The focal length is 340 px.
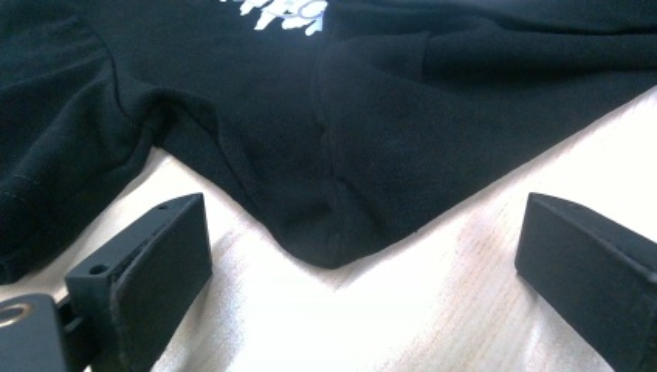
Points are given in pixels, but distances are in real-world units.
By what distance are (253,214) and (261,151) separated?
24 mm

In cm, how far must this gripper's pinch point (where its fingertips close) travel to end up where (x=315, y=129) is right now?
3.2

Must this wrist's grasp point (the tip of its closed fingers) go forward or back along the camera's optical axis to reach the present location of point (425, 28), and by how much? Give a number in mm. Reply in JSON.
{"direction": "forward", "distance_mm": 27}

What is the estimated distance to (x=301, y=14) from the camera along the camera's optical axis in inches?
6.69

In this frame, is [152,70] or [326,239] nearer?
[326,239]

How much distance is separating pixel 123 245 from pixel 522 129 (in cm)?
11.4

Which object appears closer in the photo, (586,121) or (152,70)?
(586,121)

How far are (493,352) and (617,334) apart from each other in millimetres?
29

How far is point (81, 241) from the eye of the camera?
3.96 inches

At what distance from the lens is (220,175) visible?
0.356 feet

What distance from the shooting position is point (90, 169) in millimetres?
103

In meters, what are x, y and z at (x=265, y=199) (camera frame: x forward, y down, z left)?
(0.102, 0.004, 0.019)

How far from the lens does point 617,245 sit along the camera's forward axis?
0.06m

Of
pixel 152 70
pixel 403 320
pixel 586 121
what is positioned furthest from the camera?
pixel 152 70

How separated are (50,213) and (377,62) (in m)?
0.12

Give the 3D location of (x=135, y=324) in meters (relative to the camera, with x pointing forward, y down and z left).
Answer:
(0.058, 0.024, 0.033)

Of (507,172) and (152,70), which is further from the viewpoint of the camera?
(152,70)

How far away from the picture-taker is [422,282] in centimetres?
9.3

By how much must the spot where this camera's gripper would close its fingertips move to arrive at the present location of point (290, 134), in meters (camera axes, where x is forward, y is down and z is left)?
(0.008, -0.025, 0.024)

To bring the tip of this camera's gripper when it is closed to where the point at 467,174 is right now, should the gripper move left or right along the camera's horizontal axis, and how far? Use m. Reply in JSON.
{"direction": "right", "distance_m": 0.030}

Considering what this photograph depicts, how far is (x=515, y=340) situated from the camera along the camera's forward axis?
0.279 feet

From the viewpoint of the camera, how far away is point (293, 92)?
13.5 cm

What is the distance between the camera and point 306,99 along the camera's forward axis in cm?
13.2

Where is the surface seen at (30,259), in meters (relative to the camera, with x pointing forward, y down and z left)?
(0.088, 0.020, 0.079)

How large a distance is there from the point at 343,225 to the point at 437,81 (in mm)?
67

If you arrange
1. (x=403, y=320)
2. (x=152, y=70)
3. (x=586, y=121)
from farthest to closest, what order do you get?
1. (x=152, y=70)
2. (x=586, y=121)
3. (x=403, y=320)

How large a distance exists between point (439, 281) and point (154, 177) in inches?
3.83
